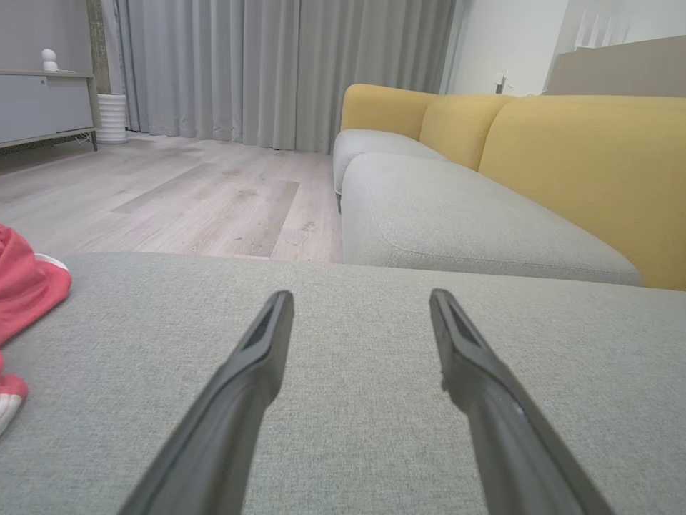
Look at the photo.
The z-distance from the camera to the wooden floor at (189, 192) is 1.90 metres.
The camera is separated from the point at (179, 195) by 1.83 metres.
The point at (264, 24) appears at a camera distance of 3.18 metres.
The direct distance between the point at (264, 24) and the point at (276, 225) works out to 2.53 metres.
